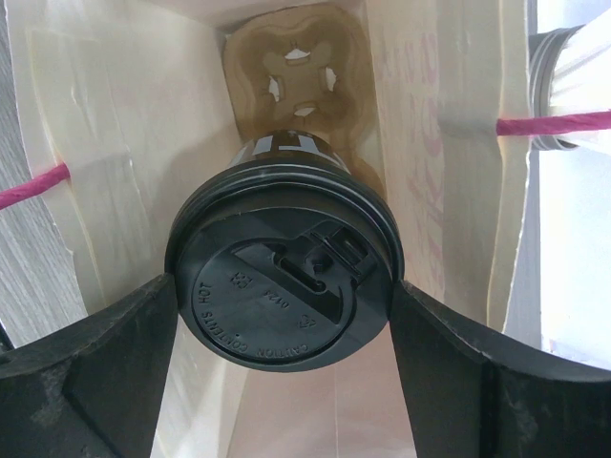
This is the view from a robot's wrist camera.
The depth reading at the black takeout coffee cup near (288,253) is 0.13 meters.
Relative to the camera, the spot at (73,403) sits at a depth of 0.07 meters.
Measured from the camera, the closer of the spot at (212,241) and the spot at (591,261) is the spot at (212,241).
